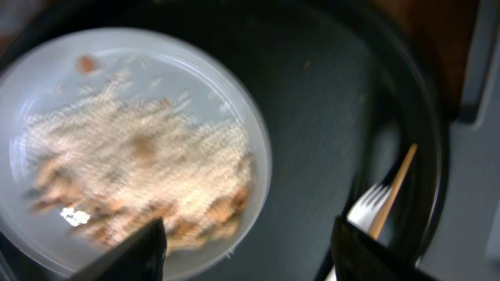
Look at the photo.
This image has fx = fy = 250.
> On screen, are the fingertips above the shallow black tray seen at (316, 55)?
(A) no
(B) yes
A
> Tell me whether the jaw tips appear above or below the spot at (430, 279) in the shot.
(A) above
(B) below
A
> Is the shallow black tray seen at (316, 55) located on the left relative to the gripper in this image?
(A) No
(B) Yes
A
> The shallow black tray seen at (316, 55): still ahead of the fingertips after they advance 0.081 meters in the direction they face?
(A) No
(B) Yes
B
